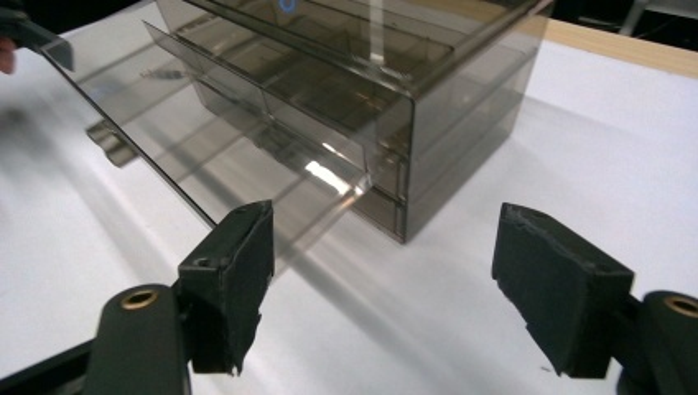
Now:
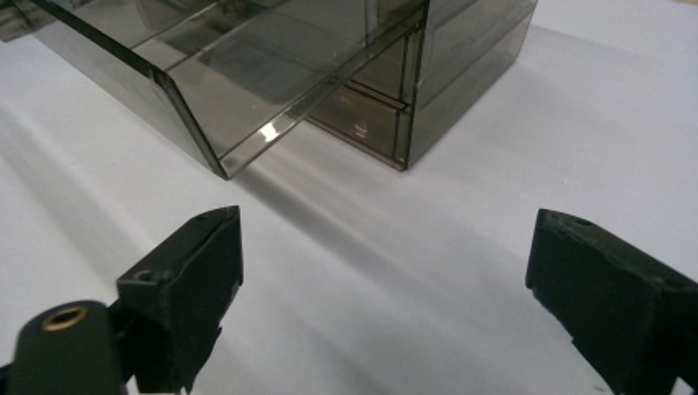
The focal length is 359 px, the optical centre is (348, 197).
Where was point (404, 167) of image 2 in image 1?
[403, 240]
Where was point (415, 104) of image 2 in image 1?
[408, 201]
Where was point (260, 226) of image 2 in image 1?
[288, 287]
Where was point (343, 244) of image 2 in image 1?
[351, 306]
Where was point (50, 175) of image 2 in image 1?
[131, 235]
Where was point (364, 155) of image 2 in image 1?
[372, 227]
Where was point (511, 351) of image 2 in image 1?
out of view
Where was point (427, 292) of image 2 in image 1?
[412, 349]
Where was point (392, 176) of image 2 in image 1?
[393, 247]
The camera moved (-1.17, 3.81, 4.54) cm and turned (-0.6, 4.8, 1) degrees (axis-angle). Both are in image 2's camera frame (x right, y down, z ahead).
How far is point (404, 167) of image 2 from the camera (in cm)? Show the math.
In image 1: (403, 240)
Lens distortion: small
With the camera's turn undone = (403, 240) rotated by (0.6, -4.8, -1) degrees = (373, 235)
Disparity in y = 235 − 167 = 68 px
Pixels from centre = 235 − 197 = 38 px
Depth = (focal length × move down − pixels from centre × move ahead) / disparity = (359 × 3.81 − 38 × 4.54) / 68 = (1367.79 − 172.52) / 68 = 1195.27 / 68 = 17.6 cm
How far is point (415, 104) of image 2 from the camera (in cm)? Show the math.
In image 1: (408, 201)
Lens distortion: small
With the camera's turn undone = (408, 201) rotated by (0.6, -4.8, -1) degrees = (377, 196)
Disparity in y = 196 − 104 = 92 px
Pixels from centre = 196 − 197 = -1 px
Depth = (focal length × move down − pixels from centre × move ahead) / disparity = (359 × 3.81 − (-1) × 4.54) / 92 = (1367.79 − (-4.54)) / 92 = 1372.33 / 92 = 14.9 cm
